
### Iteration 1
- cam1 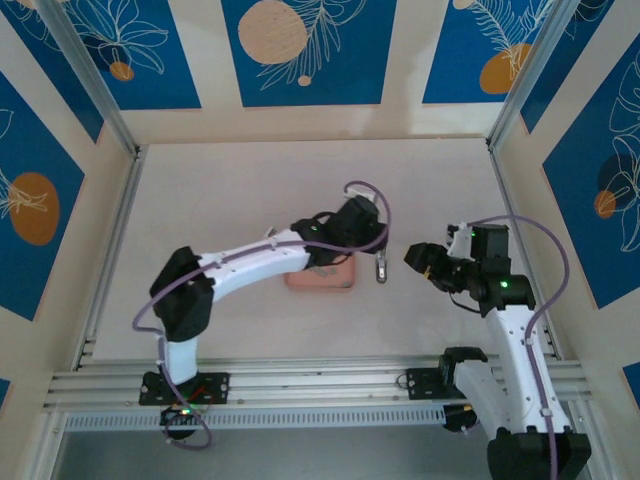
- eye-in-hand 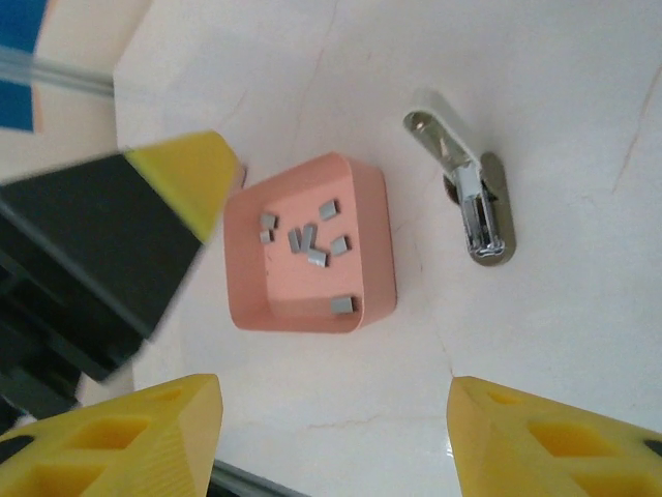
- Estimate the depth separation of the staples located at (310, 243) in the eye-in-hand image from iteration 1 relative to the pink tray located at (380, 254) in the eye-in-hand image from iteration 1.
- 75 millimetres
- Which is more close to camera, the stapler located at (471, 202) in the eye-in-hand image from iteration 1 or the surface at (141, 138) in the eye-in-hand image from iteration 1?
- the stapler located at (471, 202) in the eye-in-hand image from iteration 1

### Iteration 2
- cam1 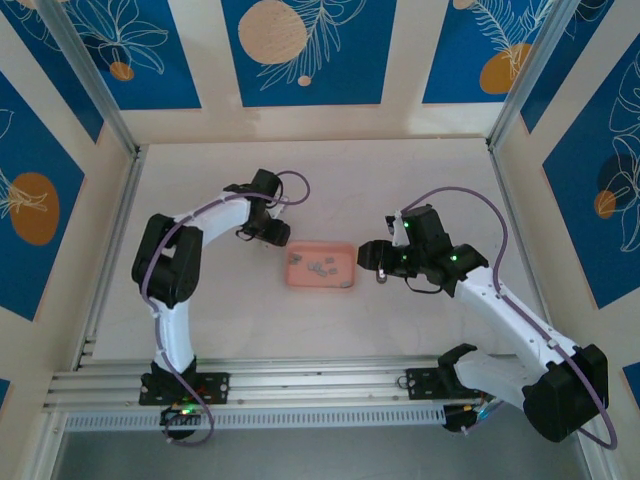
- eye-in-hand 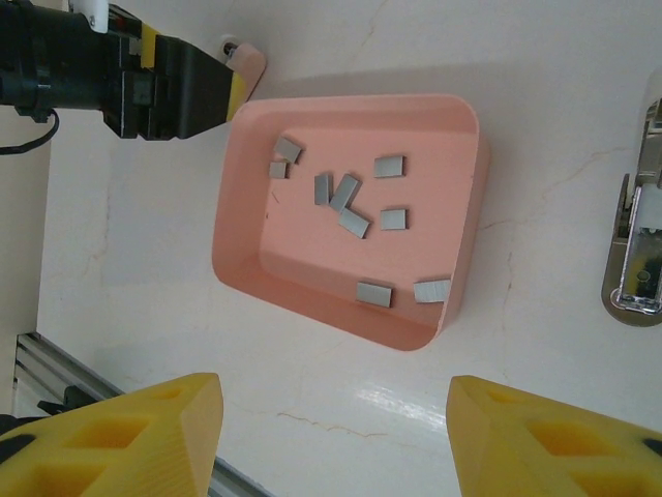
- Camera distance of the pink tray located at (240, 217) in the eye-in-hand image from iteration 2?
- 309 millimetres
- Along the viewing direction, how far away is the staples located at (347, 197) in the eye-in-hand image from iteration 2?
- 272 millimetres
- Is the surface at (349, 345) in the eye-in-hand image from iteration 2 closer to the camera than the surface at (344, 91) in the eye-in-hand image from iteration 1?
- yes
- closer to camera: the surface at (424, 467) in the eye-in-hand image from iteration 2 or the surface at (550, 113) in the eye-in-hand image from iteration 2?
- the surface at (550, 113) in the eye-in-hand image from iteration 2
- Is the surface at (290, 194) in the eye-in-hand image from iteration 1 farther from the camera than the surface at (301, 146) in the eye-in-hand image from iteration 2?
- yes
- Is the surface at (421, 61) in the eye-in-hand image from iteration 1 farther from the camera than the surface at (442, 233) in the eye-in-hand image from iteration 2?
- yes
